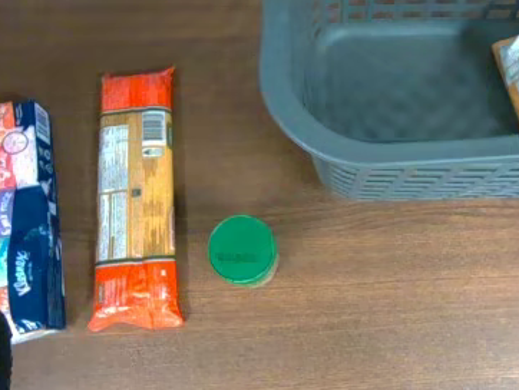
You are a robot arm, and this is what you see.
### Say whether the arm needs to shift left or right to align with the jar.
Horizontally, the jar is offset from the gripper to the left.

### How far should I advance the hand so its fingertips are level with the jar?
Measured along the approach axis, the fingertips are short of the jar by 297 mm.

